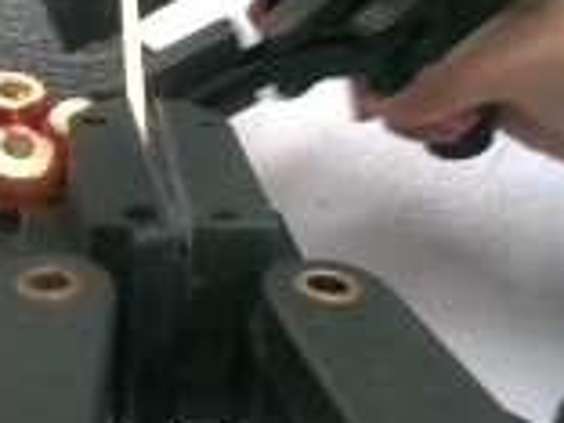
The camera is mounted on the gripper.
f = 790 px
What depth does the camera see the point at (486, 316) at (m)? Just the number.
0.292

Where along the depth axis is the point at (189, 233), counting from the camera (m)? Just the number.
0.091

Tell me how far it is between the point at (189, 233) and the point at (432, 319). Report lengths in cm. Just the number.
20.0

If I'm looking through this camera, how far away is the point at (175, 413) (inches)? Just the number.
3.8

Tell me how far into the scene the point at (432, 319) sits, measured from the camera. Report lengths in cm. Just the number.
27.9

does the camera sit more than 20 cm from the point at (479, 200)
Yes

